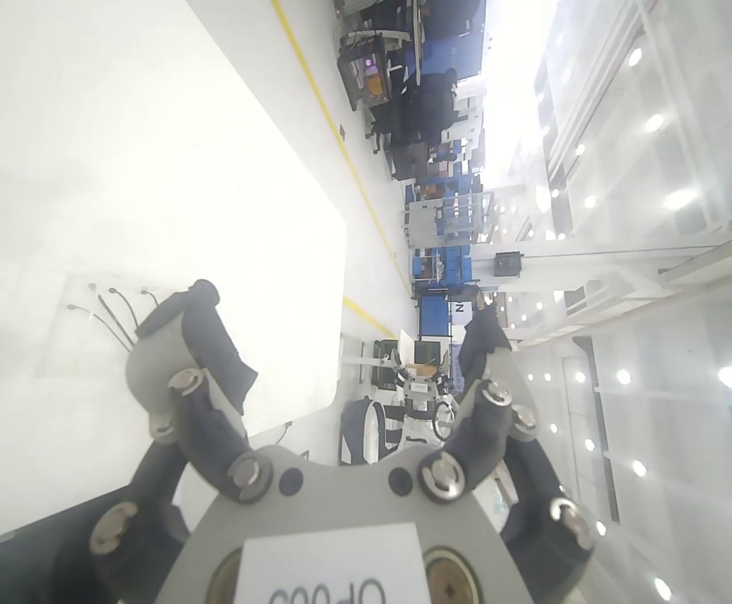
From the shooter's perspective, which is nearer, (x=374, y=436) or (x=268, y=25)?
(x=268, y=25)

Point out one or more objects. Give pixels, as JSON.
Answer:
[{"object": "zip ties", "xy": [114, 313]}]

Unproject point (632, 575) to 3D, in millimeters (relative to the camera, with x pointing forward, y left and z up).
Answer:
(3804, -4192, -4121)

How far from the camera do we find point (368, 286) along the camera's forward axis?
10.892 ft

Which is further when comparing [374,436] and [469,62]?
[374,436]

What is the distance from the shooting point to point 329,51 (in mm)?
2065

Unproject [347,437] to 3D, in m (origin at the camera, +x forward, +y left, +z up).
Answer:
(2.405, 0.045, -1.294)

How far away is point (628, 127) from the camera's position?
3769 mm

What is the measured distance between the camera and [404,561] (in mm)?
48

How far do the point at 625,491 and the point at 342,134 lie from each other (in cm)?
667.0

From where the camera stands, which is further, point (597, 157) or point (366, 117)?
point (597, 157)

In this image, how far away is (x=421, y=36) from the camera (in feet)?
5.532

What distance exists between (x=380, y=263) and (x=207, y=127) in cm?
353.4

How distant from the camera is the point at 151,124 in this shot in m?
0.299

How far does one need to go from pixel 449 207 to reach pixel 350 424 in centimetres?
448.3

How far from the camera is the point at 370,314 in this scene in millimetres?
3454

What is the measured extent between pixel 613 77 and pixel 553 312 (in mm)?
4328

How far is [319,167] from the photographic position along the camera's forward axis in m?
2.023
